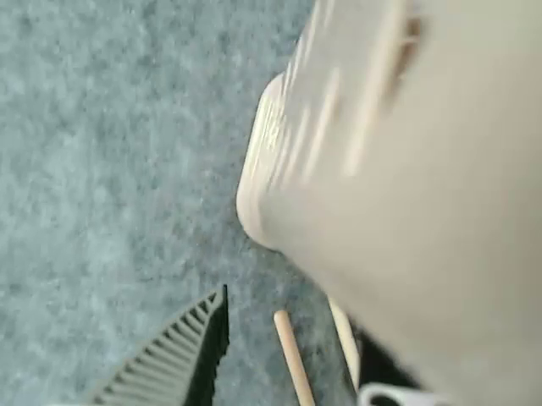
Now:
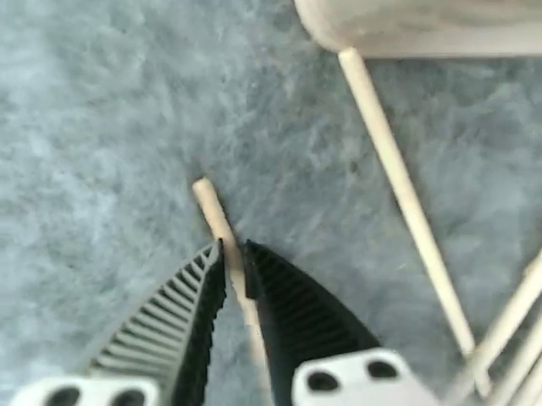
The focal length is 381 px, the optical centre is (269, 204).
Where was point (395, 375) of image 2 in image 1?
on the gripper
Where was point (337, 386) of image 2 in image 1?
out of view
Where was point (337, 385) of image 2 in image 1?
out of view
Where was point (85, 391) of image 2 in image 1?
out of view
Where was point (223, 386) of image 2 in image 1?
out of view
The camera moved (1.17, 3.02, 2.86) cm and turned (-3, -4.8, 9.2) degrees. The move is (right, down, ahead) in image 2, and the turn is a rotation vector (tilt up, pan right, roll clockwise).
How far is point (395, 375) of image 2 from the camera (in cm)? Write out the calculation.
In image 1: it moves with the camera, so can't triangulate
Depth ~ 7.5 cm
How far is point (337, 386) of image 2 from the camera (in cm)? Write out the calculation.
In image 1: out of view, so can't triangulate
Depth ~ 7.2 cm
